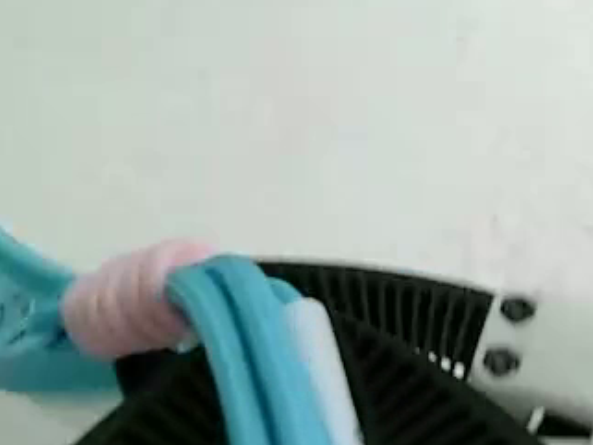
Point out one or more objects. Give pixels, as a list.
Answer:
- pink band (132, 296)

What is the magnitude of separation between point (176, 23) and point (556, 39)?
0.214 m

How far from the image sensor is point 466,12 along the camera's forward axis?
455mm

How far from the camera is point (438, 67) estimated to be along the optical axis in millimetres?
443

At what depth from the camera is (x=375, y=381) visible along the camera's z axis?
0.114 metres

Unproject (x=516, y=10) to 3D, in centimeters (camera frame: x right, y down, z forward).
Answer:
(12.2, -11.8, 45.0)

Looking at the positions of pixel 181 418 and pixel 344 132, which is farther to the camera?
pixel 344 132

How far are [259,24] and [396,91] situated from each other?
0.298ft

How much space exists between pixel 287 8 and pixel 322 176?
0.111 meters

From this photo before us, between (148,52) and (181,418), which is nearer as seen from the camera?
(181,418)

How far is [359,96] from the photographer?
44.2 centimetres

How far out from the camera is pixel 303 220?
41.7 centimetres

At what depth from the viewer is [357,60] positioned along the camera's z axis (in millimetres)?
452

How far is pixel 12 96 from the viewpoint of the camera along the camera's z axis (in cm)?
47.5

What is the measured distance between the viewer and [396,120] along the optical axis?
0.433 meters

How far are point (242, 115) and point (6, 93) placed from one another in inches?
5.32

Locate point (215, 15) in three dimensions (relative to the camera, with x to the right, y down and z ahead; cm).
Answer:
(-4.6, -11.8, 47.8)
